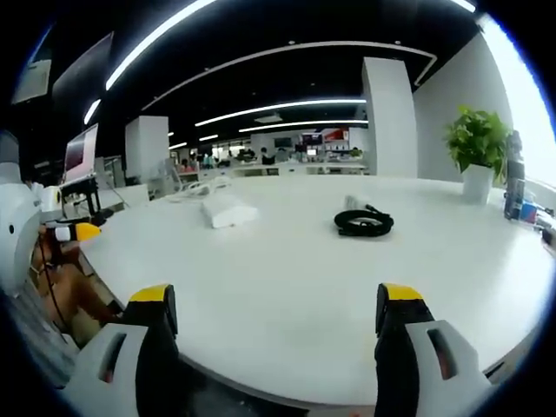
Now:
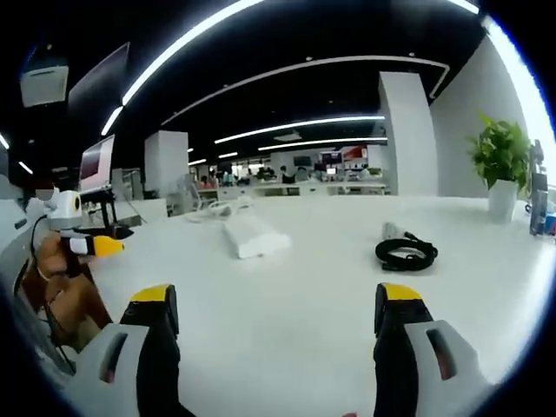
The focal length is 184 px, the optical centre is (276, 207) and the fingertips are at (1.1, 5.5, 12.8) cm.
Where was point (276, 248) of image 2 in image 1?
[246, 219]
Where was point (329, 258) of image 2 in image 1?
[293, 227]
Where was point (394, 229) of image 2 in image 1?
[355, 202]
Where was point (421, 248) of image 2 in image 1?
[380, 218]
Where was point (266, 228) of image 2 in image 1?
[239, 203]
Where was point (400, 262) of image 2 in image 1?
[357, 229]
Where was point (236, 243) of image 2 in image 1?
[211, 216]
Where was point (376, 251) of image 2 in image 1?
[335, 219]
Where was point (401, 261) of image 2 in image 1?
[358, 227]
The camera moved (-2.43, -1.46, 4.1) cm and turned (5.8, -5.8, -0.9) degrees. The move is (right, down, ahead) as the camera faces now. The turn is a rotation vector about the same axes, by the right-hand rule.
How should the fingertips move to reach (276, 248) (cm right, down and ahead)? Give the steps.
Match in image 1: (246, 219)
Lens distortion: small
With the camera's turn undone = (246, 219) rotated by (-5.8, 5.8, 0.9) degrees = (264, 237)
Parallax in x = 264 − 276 = -12 px
Pixels from centre = 264 − 276 = -12 px
Depth = (focal length × move right − pixels from centre × move ahead) / parallax = (184 × (-2.43) − (-12) × 4.1) / (-12) = (-447.12 − (-49.2)) / (-12) = -397.92 / (-12) = 33.2 cm
Right of the camera = (x − centre x) × depth / focal length = (276 − 276) × 33.2 / 184 = 0.0 cm
Down from the camera = (y − centre y) × depth / focal length = (248 − 207) × 33.2 / 184 = 7.4 cm
Offset = (right, down, depth) − fingertips = (0.0, 7.4, 33.2) − (1.1, 5.5, 12.8) = (-1.1, 1.9, 20.4) cm
Would the fingertips close on that exact spot? no
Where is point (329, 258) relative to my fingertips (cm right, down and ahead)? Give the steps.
Match in image 1: (293, 227)
Lens distortion: too large to triangulate
Depth by eye ≈ 29.6 cm
Right of the camera ≈ 9.0 cm
Down from the camera ≈ 8.7 cm
Offset = (right, down, depth) − fingertips = (9.0, 8.7, 29.6) − (1.1, 5.5, 12.8) = (7.9, 3.2, 16.8) cm
Would the fingertips close on that exact spot? no
